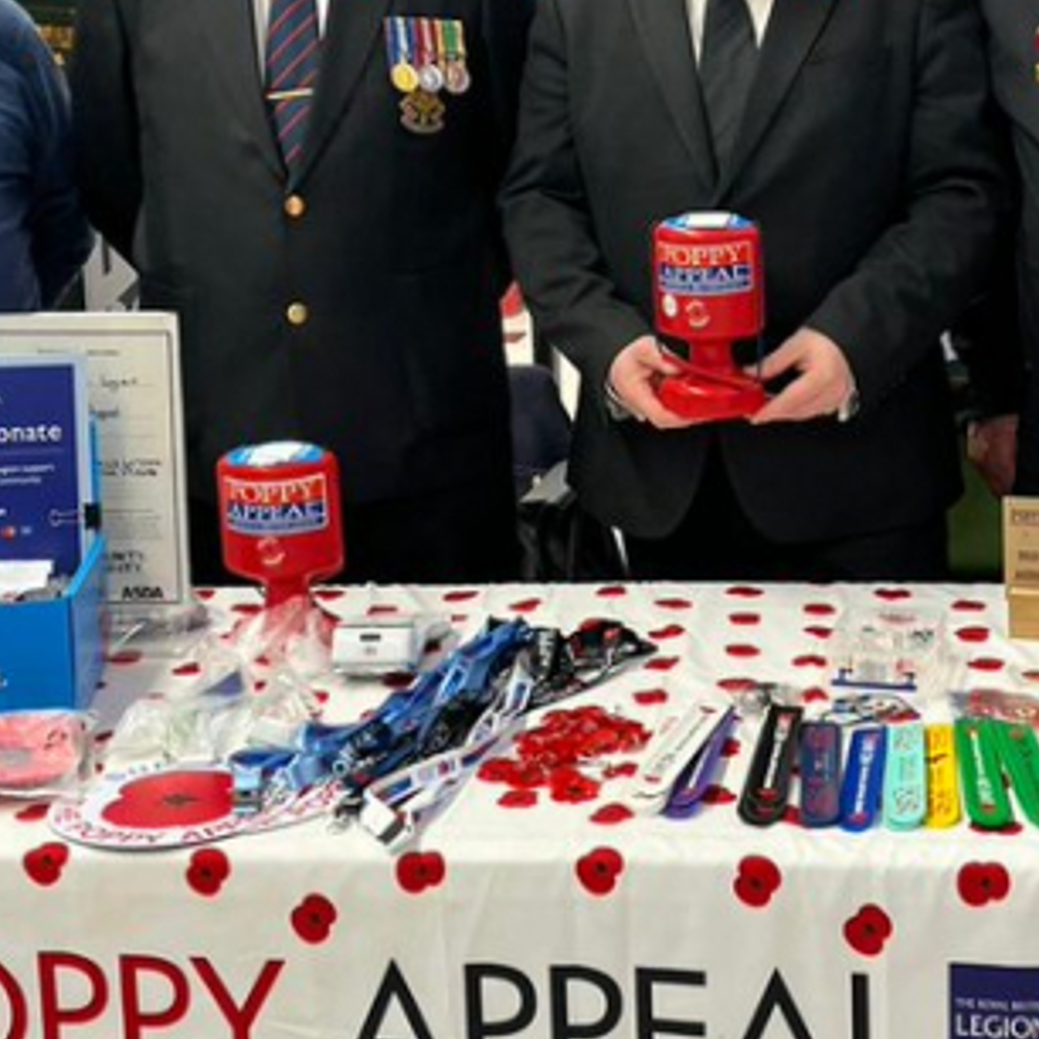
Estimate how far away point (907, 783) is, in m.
1.535
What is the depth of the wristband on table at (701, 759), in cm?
155.9
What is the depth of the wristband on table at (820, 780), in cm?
155.7
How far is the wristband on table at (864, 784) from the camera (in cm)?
155.1
